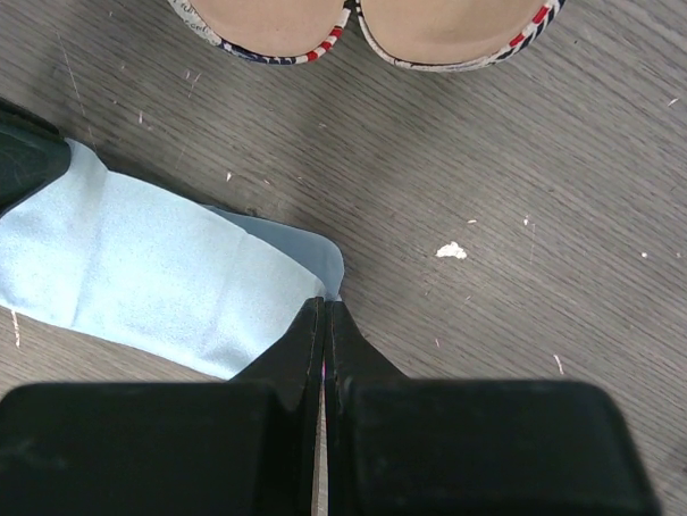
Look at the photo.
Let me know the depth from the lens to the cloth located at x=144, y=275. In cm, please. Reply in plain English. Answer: Relative to the camera, the cloth located at x=144, y=275 sits at a depth of 16.3 cm.
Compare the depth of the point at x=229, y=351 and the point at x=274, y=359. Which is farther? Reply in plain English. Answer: Of the point at x=229, y=351 and the point at x=274, y=359, the camera is farther from the point at x=229, y=351.
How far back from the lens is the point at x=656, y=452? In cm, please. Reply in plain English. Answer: From the look of it, the point at x=656, y=452 is 19.0 cm from the camera.
